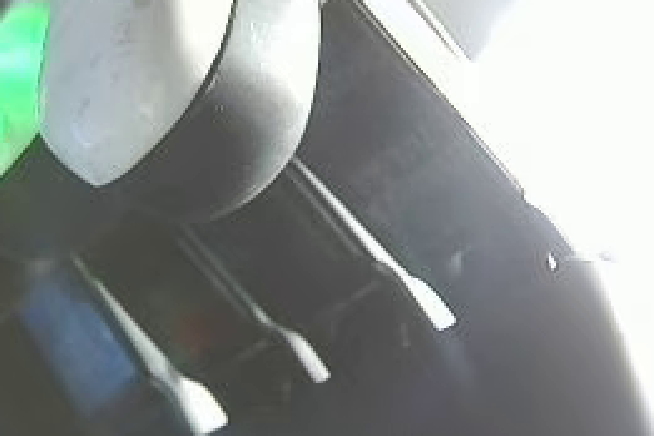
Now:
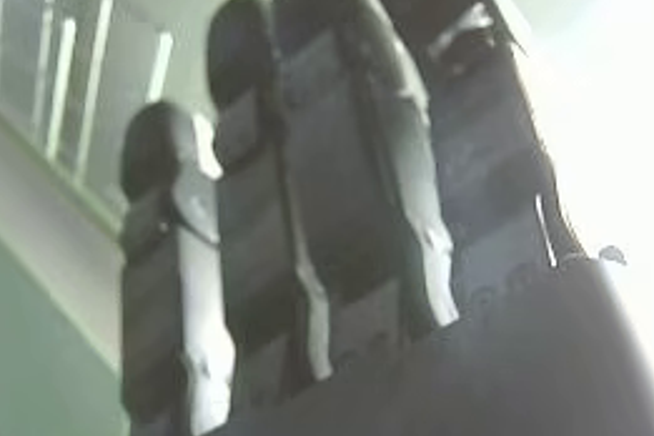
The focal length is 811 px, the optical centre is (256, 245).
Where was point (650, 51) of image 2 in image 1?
out of view
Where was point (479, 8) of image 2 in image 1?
moved
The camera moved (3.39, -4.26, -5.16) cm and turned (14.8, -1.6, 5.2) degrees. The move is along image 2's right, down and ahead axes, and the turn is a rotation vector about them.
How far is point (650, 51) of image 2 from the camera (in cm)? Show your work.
Same point in image 1: out of view, so can't triangulate
Depth by eye ~ 37.7 cm
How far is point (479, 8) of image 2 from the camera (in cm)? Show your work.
Same point in image 1: it moved, so can't triangulate
Depth by eye ~ 9.8 cm
